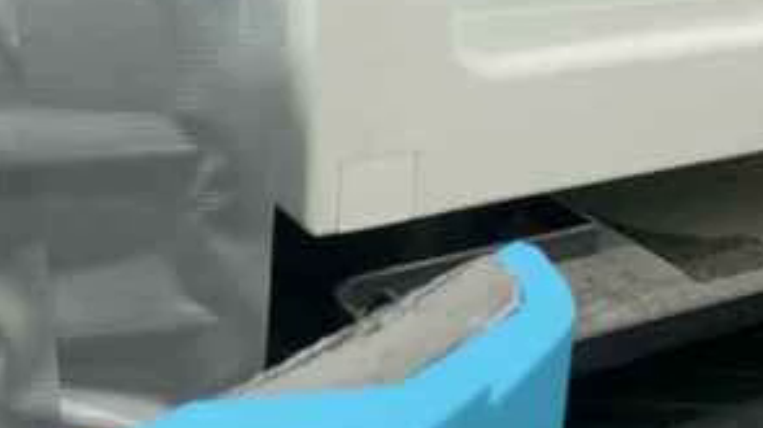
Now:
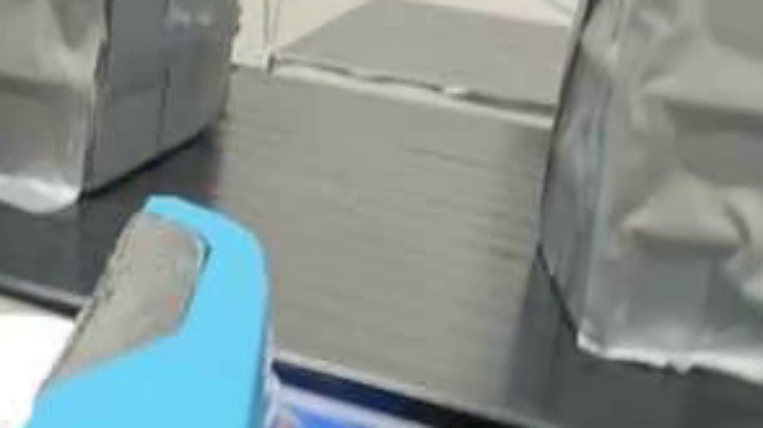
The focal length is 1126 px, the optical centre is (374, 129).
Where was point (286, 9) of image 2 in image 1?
out of view
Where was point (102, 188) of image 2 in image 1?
out of view
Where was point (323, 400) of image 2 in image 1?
out of view
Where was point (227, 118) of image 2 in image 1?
out of view
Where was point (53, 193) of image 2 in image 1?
out of view
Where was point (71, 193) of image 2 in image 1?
out of view
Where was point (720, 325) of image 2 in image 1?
out of view
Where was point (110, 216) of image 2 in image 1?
out of view
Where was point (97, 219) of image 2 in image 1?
out of view
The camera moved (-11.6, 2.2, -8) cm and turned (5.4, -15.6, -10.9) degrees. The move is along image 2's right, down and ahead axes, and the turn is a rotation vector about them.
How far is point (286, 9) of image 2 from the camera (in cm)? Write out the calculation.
In image 1: out of view, so can't triangulate
Depth ≈ 120.0 cm
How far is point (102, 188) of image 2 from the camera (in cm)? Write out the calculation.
In image 1: out of view, so can't triangulate
Depth ≈ 37.6 cm
